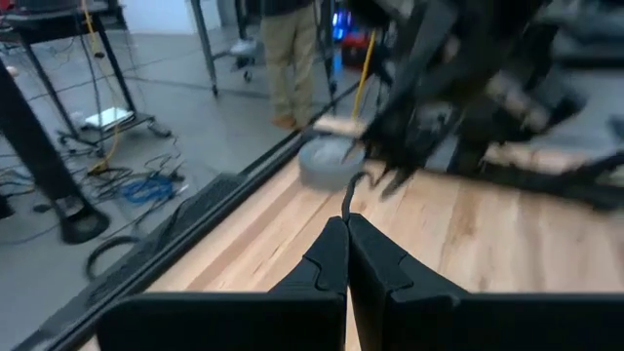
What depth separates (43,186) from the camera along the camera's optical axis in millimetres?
1504

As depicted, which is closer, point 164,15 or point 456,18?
point 456,18

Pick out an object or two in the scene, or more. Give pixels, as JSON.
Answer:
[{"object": "wire", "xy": [347, 199]}]

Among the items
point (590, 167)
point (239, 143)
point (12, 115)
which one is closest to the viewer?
point (590, 167)

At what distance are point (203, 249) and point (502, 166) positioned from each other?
22.57 inches

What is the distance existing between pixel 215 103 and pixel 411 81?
3.12 m

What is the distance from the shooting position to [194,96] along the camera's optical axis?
3.28 meters

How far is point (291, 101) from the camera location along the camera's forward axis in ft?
7.85

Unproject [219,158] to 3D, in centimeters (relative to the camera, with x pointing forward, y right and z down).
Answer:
(221.1, -66.3, -14.0)

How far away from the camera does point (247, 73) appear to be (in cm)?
354.2

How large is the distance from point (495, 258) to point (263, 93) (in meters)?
3.05

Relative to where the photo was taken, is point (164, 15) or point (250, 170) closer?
point (250, 170)

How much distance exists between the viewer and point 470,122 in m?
0.56

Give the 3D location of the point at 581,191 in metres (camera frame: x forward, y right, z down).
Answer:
(0.539, 0.461, 0.023)

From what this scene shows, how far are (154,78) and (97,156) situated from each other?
76.05 inches

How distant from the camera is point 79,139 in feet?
7.75

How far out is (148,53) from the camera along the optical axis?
4864mm

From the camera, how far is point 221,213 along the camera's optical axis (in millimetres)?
567
